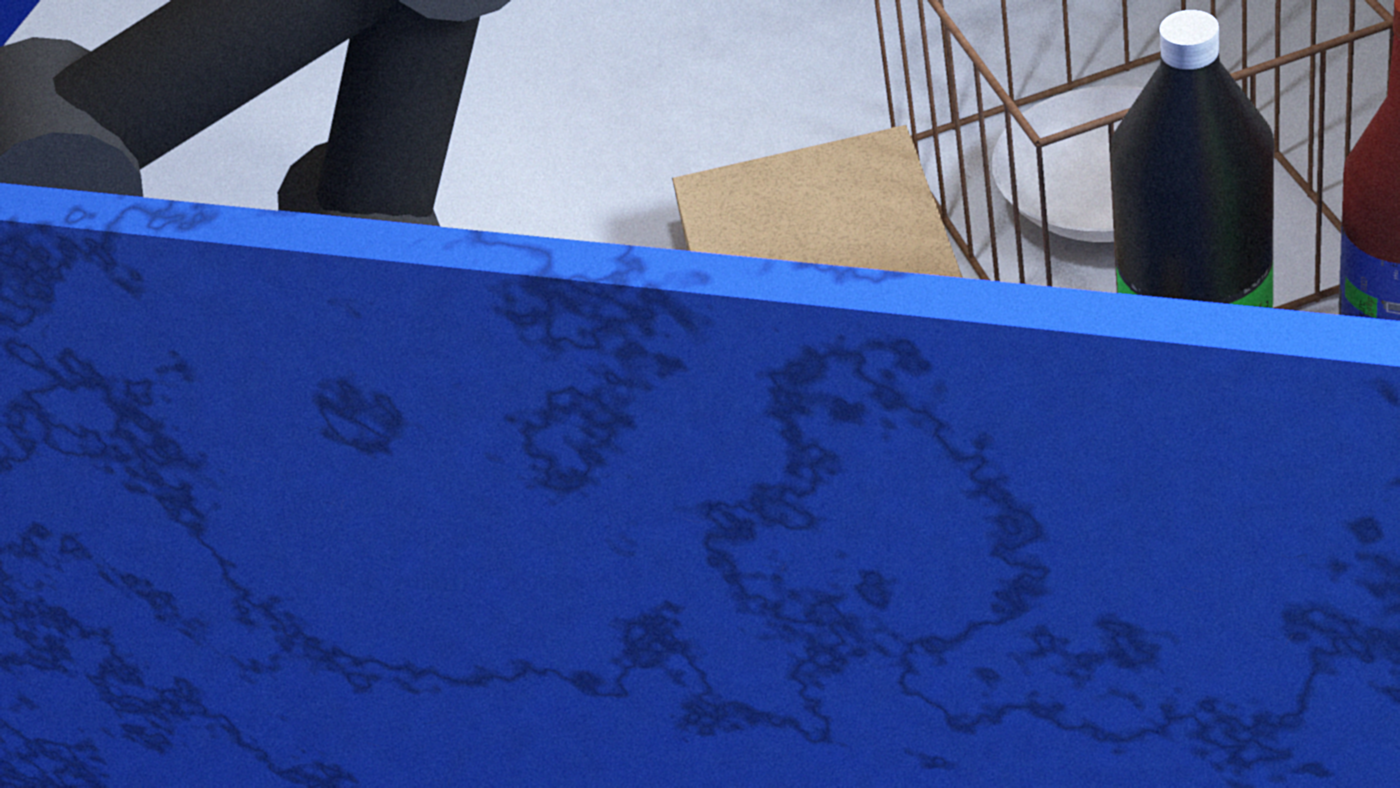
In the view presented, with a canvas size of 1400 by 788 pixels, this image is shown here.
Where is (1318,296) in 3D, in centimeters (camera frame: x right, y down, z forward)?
(39.6, -6.2, 154.7)

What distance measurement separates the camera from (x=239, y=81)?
1.40 metres

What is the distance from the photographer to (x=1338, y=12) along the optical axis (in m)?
1.76

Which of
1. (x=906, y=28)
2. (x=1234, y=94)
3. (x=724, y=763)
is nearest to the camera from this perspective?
(x=724, y=763)

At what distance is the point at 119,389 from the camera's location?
95.8 centimetres

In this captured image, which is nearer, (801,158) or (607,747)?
(607,747)

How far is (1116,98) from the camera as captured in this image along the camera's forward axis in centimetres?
167.6

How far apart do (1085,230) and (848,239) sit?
0.506 feet

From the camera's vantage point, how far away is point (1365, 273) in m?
1.37

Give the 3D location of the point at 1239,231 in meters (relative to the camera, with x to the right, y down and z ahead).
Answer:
(0.294, -0.088, 1.315)

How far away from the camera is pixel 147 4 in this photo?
2.02m

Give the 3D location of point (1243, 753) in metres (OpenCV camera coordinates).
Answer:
(0.202, 0.133, 0.897)

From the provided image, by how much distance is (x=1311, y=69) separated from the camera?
1549 mm

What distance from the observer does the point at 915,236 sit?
157.5 centimetres

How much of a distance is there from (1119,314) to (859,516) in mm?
141

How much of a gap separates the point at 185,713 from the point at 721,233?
23.74 inches

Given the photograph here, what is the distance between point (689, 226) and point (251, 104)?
456mm

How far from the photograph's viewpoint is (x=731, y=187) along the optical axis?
1.64 meters

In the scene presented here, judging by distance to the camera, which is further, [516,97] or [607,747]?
[516,97]

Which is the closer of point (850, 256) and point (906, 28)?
point (850, 256)

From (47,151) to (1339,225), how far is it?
82.1cm

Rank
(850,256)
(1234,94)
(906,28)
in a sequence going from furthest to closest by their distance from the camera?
(906,28) → (850,256) → (1234,94)

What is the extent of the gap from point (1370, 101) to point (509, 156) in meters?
0.62
